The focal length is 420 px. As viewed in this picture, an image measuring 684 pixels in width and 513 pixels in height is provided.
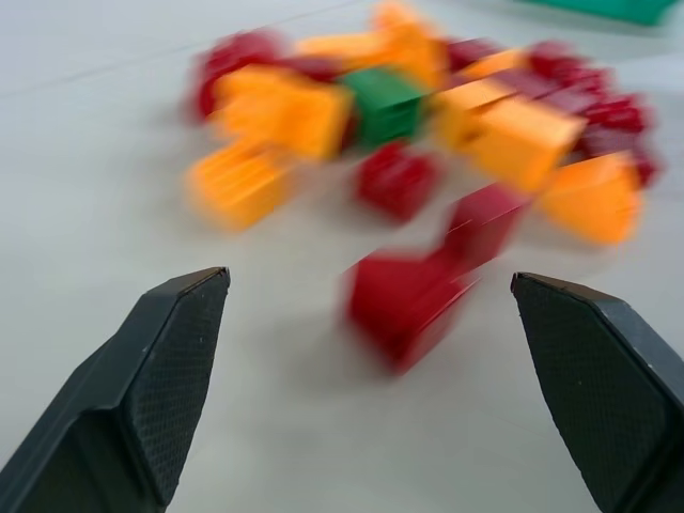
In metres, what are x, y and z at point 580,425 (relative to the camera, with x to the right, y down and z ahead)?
(0.042, 0.030, 0.074)

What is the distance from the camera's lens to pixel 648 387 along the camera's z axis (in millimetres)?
60

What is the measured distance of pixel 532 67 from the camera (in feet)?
0.856

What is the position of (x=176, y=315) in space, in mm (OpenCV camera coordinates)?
(-28, 10, 71)

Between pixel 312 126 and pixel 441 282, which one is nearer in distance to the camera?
pixel 441 282

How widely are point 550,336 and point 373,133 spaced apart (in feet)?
0.497

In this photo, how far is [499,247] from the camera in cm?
17.1

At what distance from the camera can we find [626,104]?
232mm

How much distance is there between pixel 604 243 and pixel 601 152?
2.09 inches

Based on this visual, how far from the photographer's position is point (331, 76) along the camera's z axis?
0.228 m

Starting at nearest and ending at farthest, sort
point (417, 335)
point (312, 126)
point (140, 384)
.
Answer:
point (140, 384)
point (417, 335)
point (312, 126)

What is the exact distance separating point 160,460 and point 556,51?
30.5 cm

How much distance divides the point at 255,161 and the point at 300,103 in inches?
1.32

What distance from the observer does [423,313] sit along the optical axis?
0.406 ft

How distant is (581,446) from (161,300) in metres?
0.078

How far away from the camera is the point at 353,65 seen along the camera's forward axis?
23.8 cm

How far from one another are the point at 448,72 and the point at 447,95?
0.046m

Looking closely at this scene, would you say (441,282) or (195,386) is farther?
(441,282)

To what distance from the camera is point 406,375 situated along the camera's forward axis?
0.443ft

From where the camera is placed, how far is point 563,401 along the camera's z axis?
80 millimetres

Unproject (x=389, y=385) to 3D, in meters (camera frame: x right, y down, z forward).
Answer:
(0.015, 0.040, 0.133)

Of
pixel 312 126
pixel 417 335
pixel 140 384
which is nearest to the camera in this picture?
pixel 140 384
